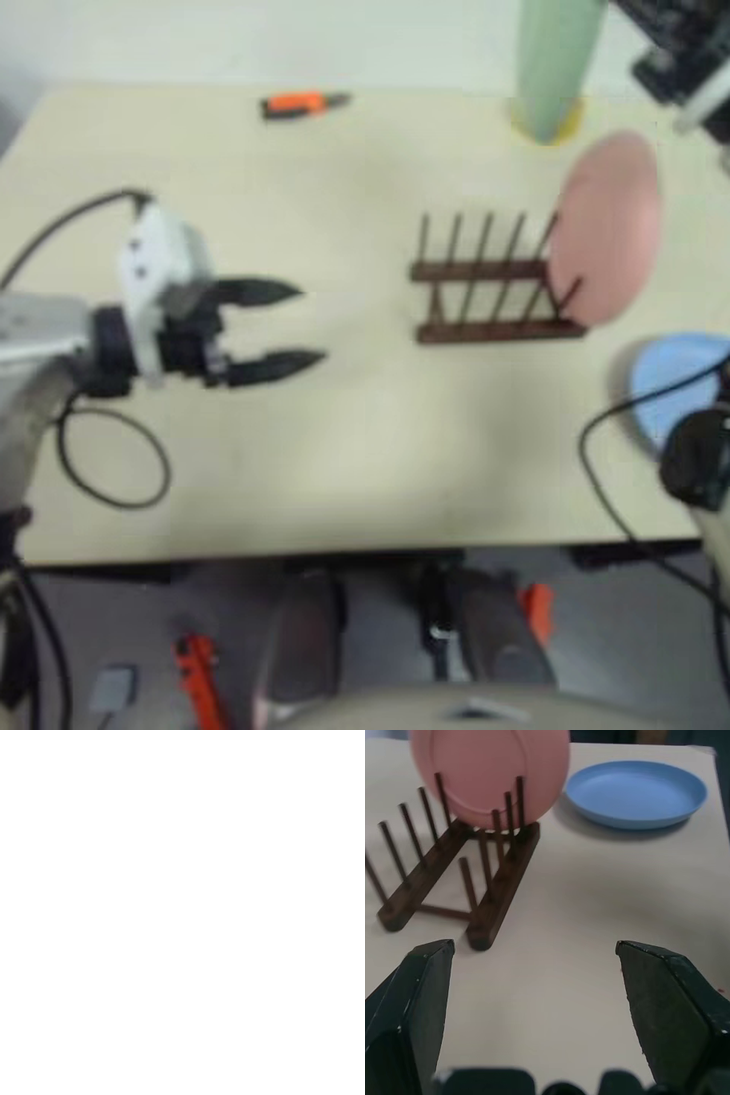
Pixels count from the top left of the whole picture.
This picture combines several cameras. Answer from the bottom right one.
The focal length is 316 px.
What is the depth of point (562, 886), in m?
0.344
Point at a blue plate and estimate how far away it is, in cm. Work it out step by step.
Location: (636, 792)
Opposite edges: (565, 795), (706, 795)
Size in pixels = 706 − 565 = 141 px
Actual size ≈ 18.6 cm
Distance from the camera = focal length × actual size ÷ size in pixels = 316 × 18.6 ÷ 141 = 41.7 cm
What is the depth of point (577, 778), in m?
0.482
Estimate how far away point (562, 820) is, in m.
0.435
